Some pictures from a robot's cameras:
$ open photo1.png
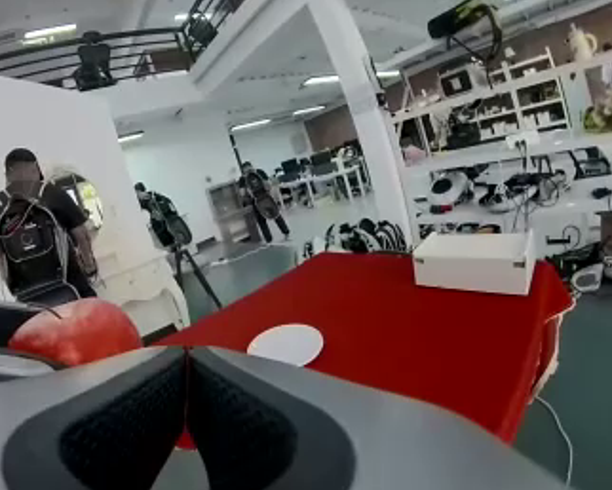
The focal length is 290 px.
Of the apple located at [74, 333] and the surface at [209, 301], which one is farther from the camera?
The surface at [209, 301]
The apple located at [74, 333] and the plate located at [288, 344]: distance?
0.52 m
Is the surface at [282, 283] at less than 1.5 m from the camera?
Yep
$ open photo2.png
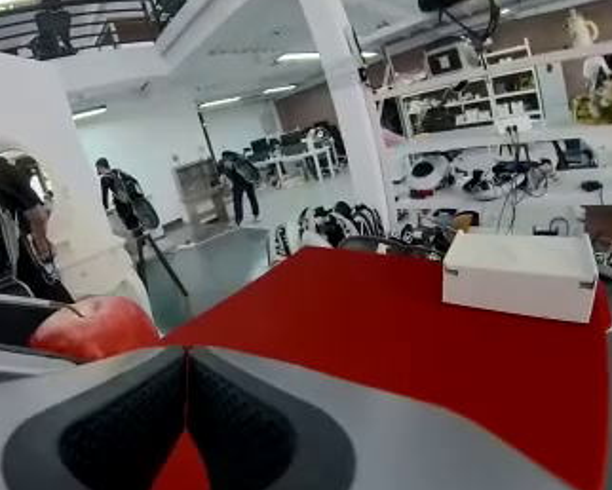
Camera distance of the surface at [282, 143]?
6.03 m
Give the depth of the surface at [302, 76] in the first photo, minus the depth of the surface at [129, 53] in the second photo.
2.37 m
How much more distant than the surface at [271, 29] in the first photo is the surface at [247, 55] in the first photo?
0.38 m
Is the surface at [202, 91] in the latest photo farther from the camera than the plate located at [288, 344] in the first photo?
Yep
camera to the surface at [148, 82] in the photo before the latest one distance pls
3.11 m
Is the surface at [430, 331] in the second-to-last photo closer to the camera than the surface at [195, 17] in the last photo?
Yep
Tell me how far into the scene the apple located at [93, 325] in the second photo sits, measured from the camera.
0.13 m
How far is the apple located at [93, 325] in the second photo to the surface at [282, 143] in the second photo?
6.32 m
